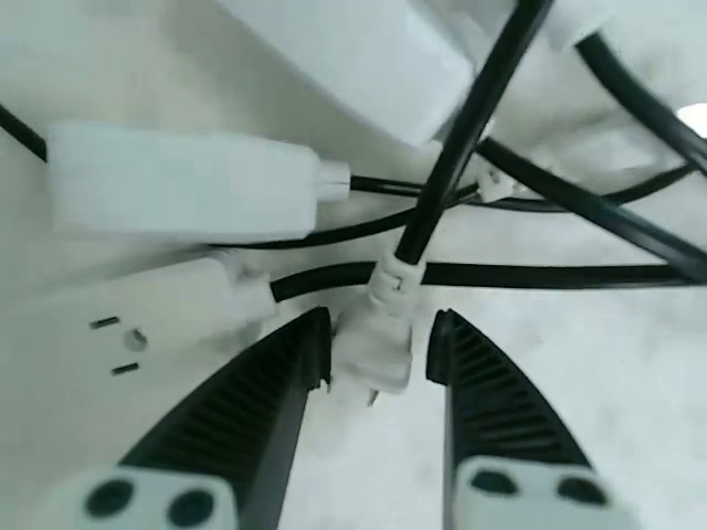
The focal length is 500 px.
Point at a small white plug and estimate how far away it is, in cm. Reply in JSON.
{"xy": [369, 350], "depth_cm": 11.7}
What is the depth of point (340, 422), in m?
0.142
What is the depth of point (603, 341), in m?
0.134
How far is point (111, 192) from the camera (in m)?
0.093
